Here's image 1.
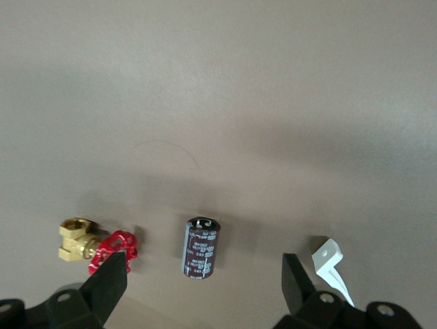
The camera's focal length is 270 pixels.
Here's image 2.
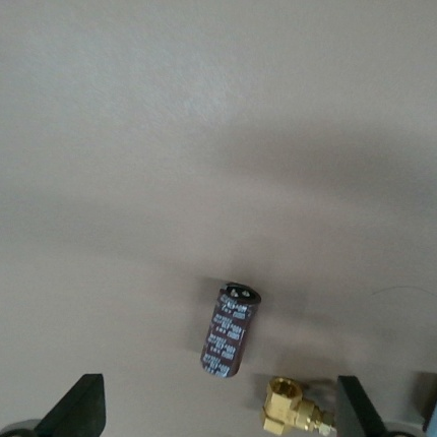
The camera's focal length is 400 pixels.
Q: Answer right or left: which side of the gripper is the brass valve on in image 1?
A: left
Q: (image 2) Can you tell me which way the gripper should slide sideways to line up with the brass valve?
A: right
